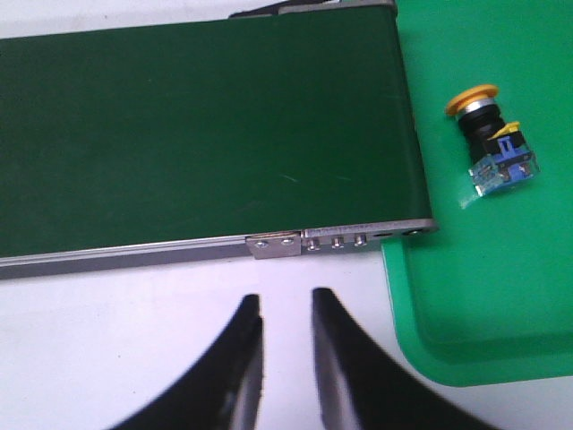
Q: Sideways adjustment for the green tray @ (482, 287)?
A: right: 12.6 centimeters
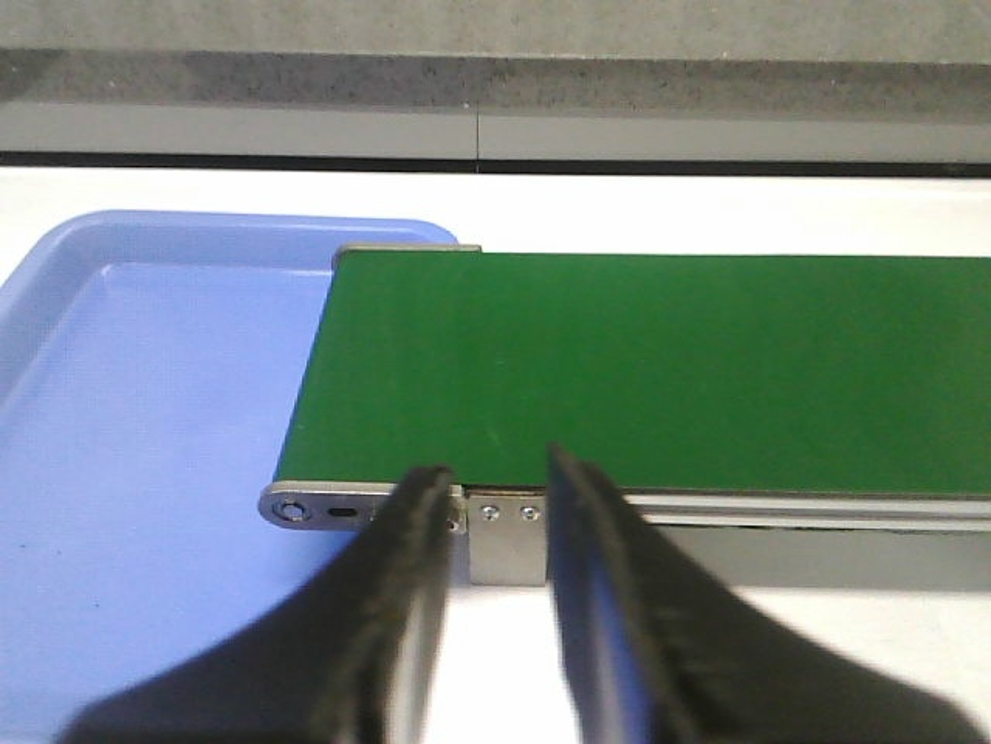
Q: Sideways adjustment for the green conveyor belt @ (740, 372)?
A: right: 11.2 centimeters
